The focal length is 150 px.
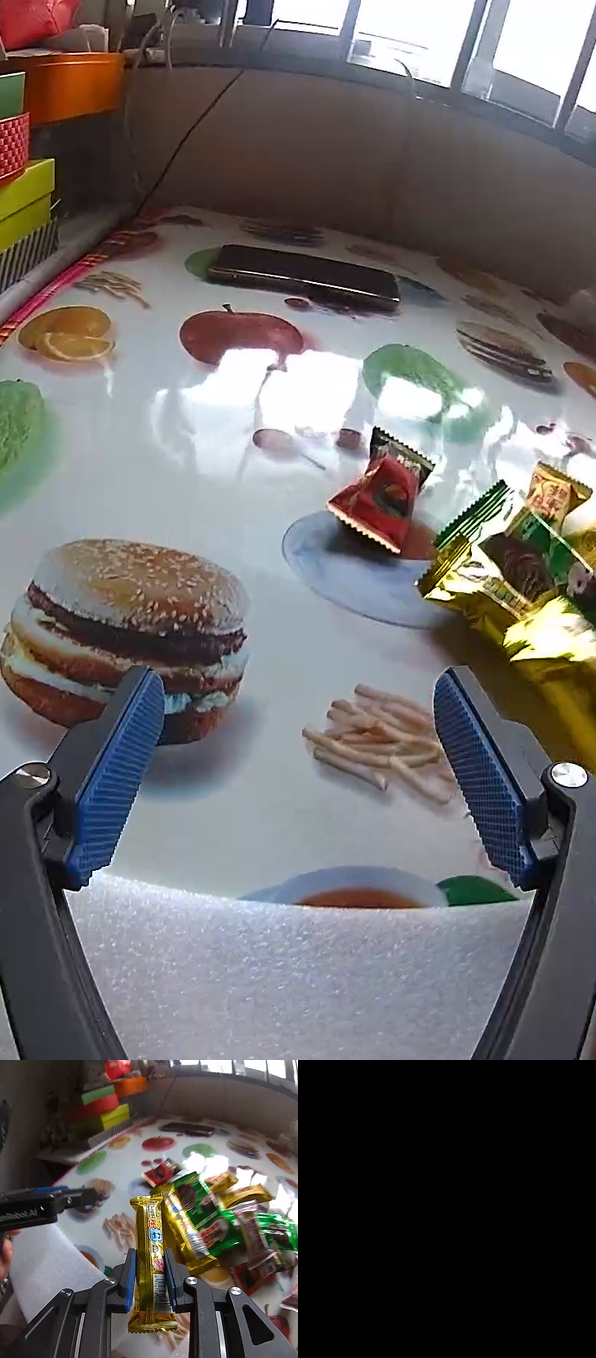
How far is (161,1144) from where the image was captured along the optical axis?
0.34 meters

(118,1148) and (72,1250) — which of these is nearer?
(72,1250)

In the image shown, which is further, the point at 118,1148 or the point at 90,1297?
the point at 118,1148

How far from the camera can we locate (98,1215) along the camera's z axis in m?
0.22

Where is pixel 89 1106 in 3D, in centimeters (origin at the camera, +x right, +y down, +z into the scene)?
(-19.2, -33.5, 35.9)

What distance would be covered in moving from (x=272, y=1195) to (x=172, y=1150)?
9.04 inches

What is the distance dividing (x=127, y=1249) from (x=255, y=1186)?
195 millimetres

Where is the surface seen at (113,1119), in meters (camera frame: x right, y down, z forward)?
(-0.127, -0.328, 0.450)

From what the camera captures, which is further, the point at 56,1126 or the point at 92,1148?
the point at 56,1126

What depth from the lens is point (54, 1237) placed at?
197mm

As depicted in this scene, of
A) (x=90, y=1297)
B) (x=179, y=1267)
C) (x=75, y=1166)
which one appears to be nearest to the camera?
(x=90, y=1297)

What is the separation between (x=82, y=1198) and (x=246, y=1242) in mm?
171

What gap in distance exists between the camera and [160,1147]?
32.9 cm

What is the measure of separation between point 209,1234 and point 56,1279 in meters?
0.20

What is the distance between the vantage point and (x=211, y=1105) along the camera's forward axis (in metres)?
0.44

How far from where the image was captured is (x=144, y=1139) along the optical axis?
38.4 centimetres

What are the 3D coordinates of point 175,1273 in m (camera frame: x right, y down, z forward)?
(0.017, 0.040, 0.085)

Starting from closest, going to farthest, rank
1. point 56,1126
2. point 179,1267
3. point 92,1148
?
point 179,1267
point 92,1148
point 56,1126

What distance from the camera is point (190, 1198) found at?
0.605 feet

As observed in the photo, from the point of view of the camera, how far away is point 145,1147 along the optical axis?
344mm

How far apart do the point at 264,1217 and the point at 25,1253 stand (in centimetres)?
37.4

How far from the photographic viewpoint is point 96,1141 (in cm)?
43.5

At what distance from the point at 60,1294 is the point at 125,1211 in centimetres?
15.9
